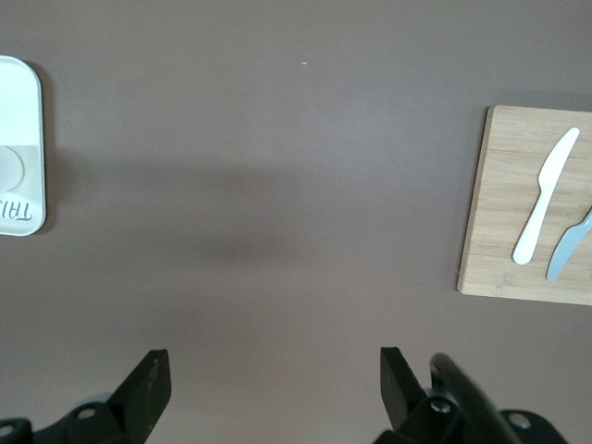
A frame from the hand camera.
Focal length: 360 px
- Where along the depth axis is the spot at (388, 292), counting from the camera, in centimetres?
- 48.1 centimetres.
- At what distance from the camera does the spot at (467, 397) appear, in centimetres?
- 10.2 centimetres.
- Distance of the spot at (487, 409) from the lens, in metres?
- 0.097 metres.
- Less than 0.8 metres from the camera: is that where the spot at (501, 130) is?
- Yes.
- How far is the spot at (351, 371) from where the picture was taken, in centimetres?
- 50.3 centimetres.
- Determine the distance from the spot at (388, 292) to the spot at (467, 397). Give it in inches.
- 15.3 inches.
